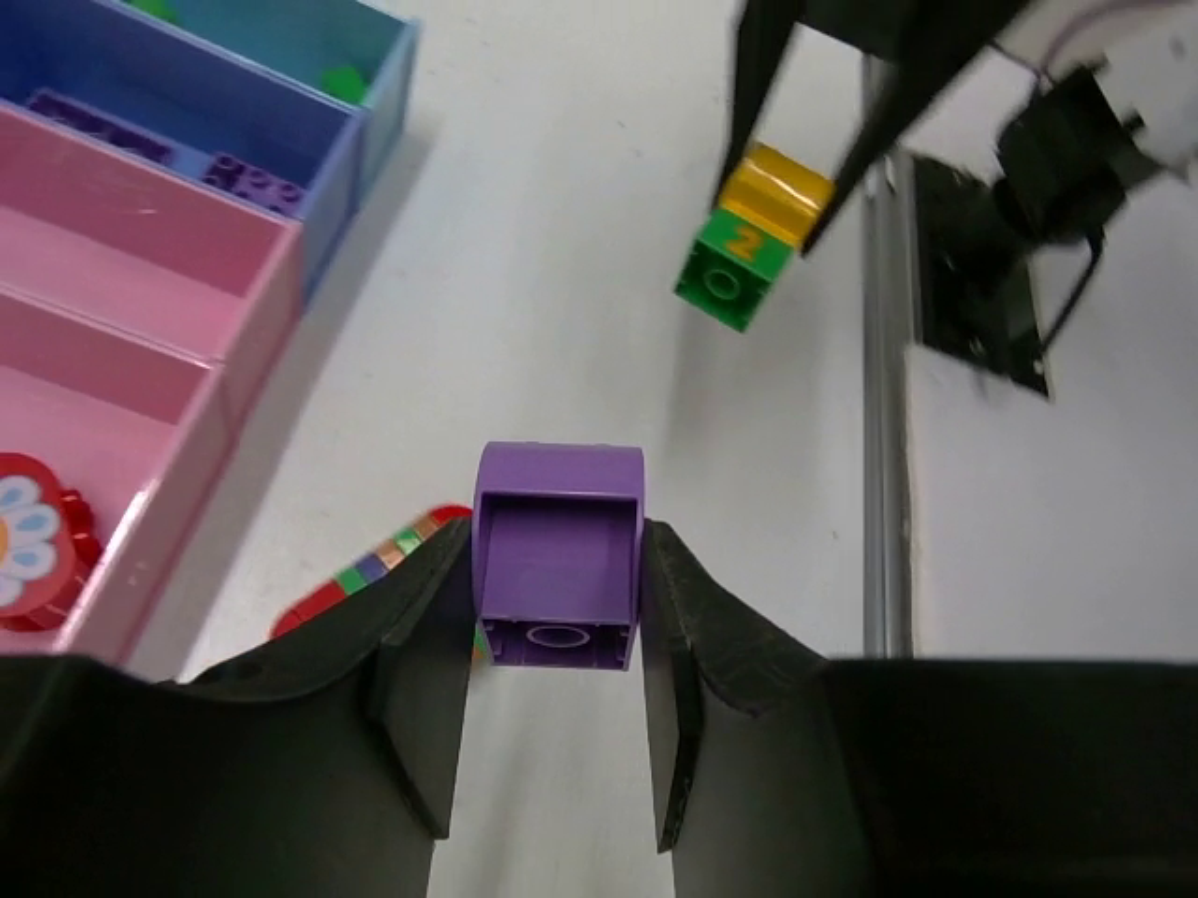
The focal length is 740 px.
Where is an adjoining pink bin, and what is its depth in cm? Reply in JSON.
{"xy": [152, 294], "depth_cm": 34.9}
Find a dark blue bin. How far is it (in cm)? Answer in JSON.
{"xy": [135, 73], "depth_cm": 35.1}
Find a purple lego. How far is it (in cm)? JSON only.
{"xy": [558, 509], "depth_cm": 14.6}
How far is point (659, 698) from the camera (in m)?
0.103
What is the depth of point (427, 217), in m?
0.424
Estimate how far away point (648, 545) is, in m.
0.128
